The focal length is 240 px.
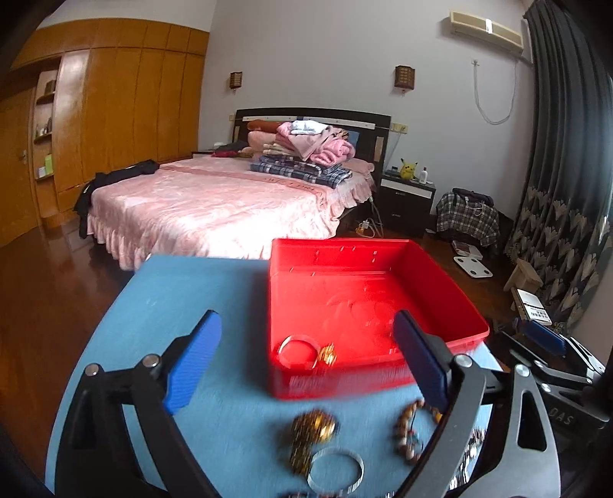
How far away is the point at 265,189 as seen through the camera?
1062mm

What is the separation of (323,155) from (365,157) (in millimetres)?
1114

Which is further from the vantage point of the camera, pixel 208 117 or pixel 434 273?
pixel 208 117

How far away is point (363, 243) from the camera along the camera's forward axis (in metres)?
0.379

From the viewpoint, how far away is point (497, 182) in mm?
1693

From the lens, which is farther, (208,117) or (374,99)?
(208,117)

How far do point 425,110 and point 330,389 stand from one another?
244.1 cm

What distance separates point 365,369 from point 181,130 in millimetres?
3755

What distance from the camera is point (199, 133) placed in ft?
10.128

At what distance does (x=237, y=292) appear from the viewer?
34.1 cm

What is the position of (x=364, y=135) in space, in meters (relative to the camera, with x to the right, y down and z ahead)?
(0.560, -1.150, 2.099)

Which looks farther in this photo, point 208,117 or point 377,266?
point 208,117

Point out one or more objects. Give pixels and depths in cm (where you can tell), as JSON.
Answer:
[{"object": "red box", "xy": [333, 379], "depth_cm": 18.1}, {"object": "pink bed", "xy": [214, 207], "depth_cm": 78.1}, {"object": "blue-covered table", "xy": [184, 291], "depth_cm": 32.3}, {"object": "silver bangle", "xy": [299, 350]}, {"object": "gold ornament", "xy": [312, 429], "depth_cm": 15.4}]

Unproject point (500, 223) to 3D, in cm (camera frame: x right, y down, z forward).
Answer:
(180.4, -26.3, 165.7)

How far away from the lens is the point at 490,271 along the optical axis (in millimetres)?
1506

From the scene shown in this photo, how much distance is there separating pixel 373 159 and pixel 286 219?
5.348 feet

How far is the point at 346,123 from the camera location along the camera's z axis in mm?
2125

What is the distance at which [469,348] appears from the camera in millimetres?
201
